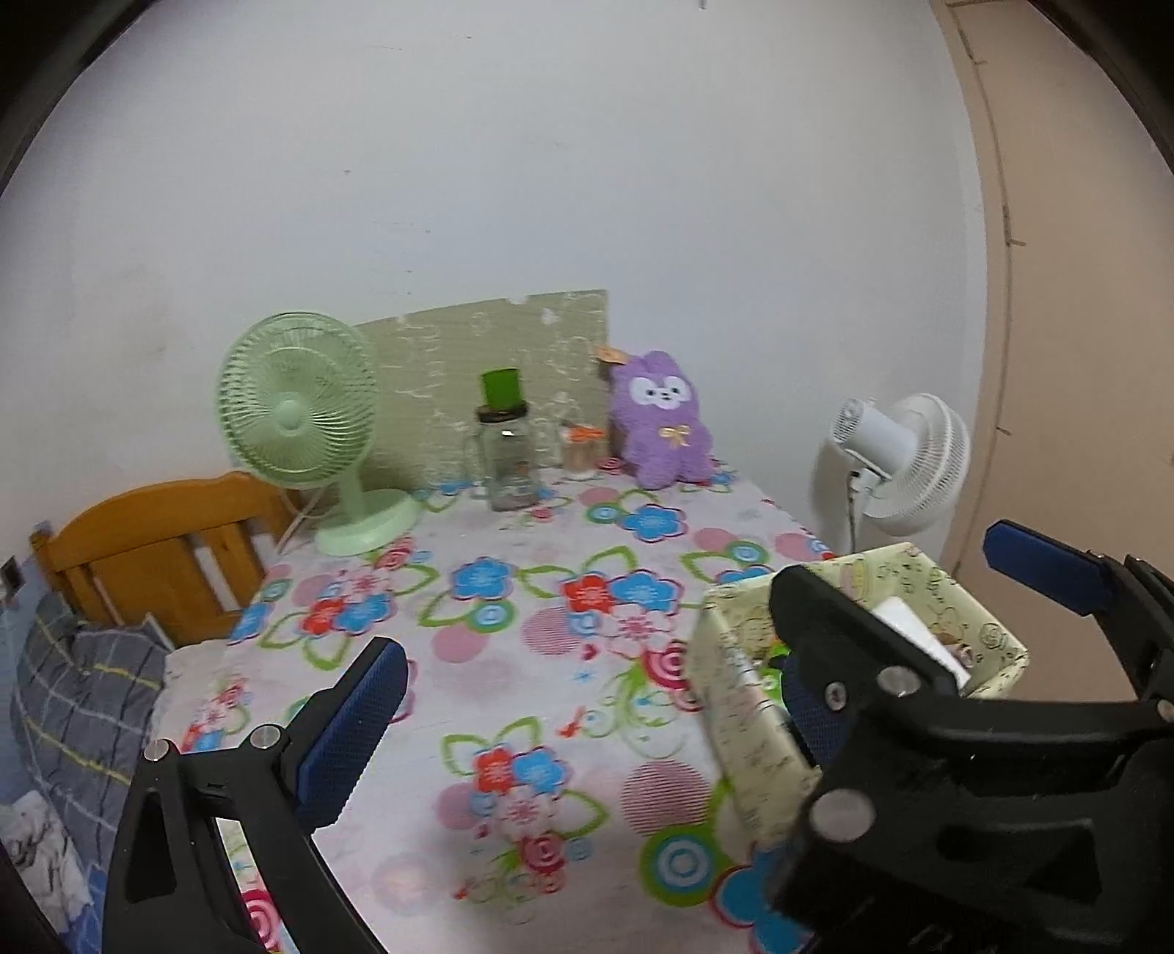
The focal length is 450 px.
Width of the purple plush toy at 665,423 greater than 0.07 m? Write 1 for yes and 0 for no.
1

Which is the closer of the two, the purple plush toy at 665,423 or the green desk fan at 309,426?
From the camera's viewpoint, the closer of the purple plush toy at 665,423 and the green desk fan at 309,426 is the green desk fan.

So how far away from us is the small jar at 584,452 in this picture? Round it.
Measured from the camera, the small jar at 584,452 is 67 cm away.

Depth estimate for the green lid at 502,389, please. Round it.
The estimated depth of the green lid at 502,389 from the camera is 56 cm.

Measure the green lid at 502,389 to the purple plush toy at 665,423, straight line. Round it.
Measured point to point, the green lid at 502,389 and the purple plush toy at 665,423 are 23 cm apart.

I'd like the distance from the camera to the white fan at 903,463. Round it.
The z-distance from the camera to the white fan at 903,463 is 69 cm.

